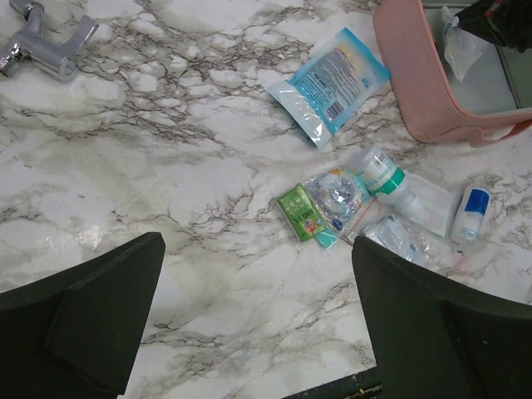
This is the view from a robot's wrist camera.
Q: how much distance between gripper fingers and the white bottle near (475, 199)
A: Approx. 42.0cm.
Q: how much distance between gripper fingers and the green sachet
A: Approx. 22.1cm.
